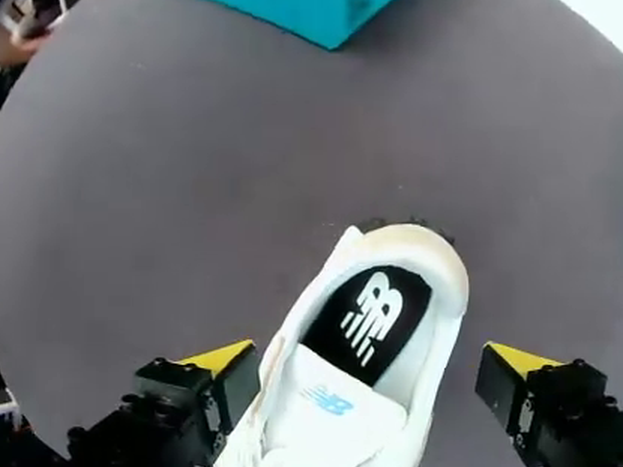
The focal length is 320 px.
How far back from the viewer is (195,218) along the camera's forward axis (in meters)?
0.262

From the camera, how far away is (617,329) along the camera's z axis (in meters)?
0.197

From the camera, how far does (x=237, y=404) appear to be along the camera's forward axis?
0.092 metres

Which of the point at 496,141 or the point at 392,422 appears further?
the point at 496,141

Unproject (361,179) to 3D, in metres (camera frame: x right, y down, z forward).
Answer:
(0.039, -0.044, 0.250)

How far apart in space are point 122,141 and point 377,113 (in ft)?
0.869

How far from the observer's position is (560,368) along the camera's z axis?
6.2 cm

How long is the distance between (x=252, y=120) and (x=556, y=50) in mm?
360

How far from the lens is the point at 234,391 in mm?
90

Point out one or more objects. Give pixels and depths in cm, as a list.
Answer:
- black insole [371, 322]: 19.3 cm

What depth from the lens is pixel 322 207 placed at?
25.0 centimetres

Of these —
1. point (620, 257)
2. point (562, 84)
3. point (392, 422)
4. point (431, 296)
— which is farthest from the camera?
point (562, 84)

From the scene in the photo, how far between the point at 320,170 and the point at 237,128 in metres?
0.088

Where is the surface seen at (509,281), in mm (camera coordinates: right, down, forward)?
(163, 41, 223)

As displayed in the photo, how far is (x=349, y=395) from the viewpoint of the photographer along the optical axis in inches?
5.40

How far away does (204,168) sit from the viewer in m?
0.268

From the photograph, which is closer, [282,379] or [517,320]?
[282,379]

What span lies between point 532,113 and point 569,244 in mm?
136
